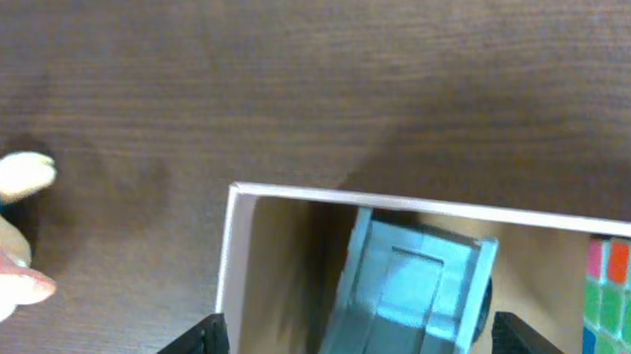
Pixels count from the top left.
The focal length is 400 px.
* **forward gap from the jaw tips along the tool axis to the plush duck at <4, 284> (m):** 0.078
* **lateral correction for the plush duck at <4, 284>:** left
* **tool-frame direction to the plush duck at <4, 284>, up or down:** down
